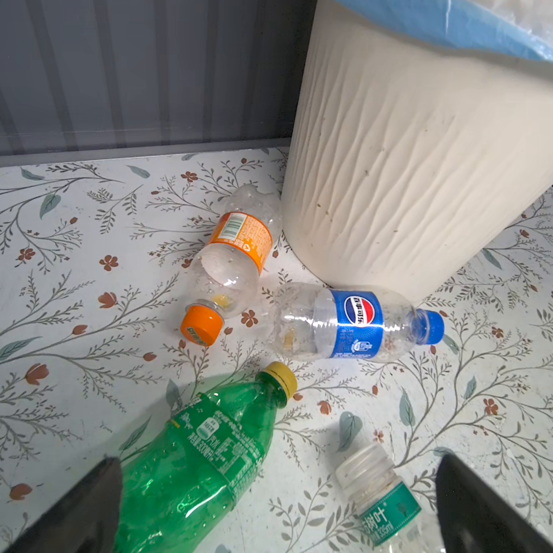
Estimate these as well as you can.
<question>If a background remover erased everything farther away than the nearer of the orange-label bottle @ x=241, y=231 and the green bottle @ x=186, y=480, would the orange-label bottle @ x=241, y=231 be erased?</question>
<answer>Yes</answer>
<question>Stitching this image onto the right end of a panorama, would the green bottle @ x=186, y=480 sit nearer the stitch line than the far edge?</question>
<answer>Yes</answer>
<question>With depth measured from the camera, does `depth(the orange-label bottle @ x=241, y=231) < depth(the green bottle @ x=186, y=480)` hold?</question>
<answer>No</answer>
